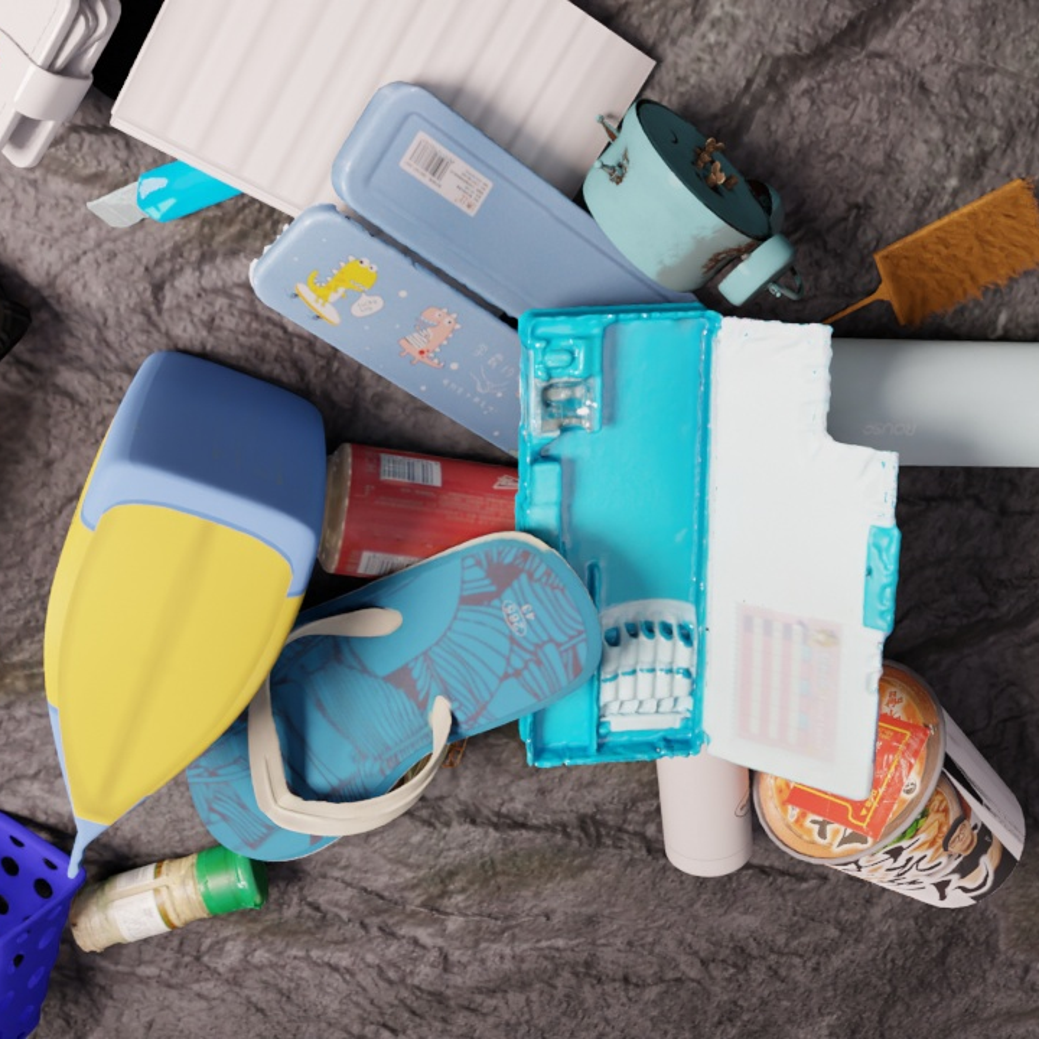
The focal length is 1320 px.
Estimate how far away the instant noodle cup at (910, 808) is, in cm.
76.8
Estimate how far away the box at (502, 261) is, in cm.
63.2
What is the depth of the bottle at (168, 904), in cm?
77.0
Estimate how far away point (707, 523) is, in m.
0.594
